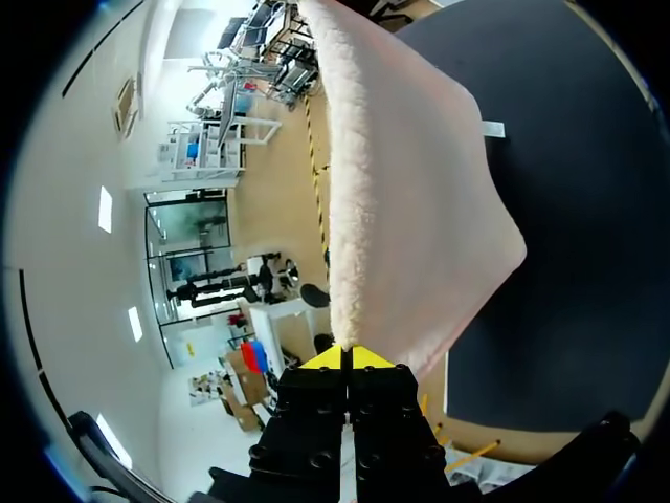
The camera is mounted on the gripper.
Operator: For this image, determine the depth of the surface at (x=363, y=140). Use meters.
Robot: 0.105m.
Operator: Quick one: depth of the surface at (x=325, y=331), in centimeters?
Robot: 213.9cm.
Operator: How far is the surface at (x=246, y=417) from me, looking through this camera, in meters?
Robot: 1.953m.
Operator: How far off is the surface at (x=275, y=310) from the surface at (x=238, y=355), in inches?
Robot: 66.5in.
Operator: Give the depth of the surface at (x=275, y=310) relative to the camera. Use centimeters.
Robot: 152.4cm.
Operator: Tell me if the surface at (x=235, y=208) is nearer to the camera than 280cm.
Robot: No.
